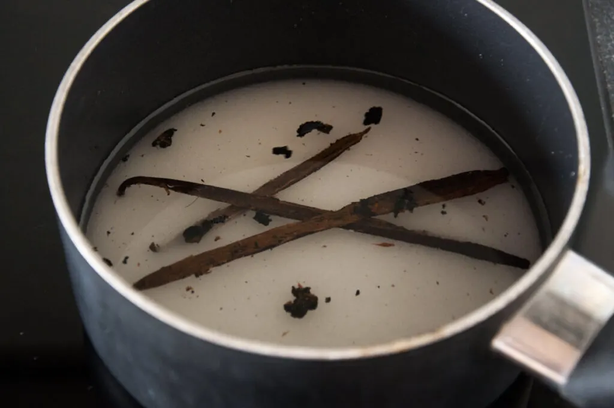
The physical length of the crossed vanilla bean at (321, 218) comes to roughly 131 millimeters.
Seen from the camera, the split vanilla bean at (307, 213) lies at a depth of 373 millimeters.
The camera is separated from the crossed vanilla bean at (321, 218) by 370 millimeters.
In the real world, the longest dimension of the split vanilla bean at (307, 213) is about 141 millimeters.
